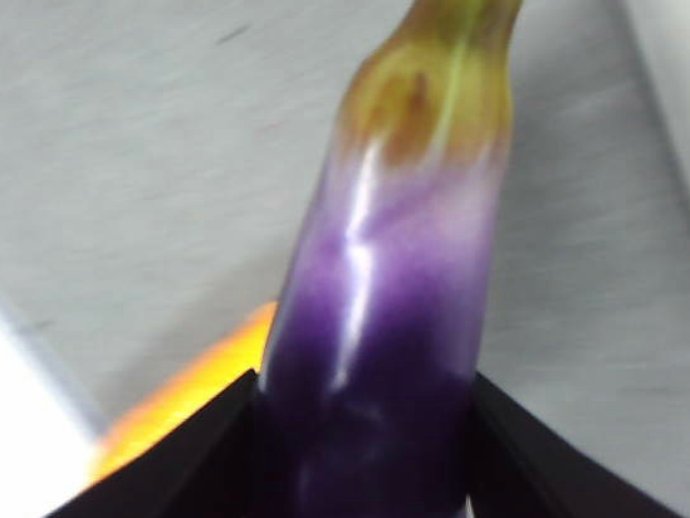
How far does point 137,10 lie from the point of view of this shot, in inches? Around 9.7 inches.
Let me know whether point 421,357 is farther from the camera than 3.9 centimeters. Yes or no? yes
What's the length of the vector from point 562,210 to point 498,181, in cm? The distance is about 22.8 centimeters.
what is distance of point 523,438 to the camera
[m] About 0.088 meters.
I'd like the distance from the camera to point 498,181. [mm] About 96 millimeters.
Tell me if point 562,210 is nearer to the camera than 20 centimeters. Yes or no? no
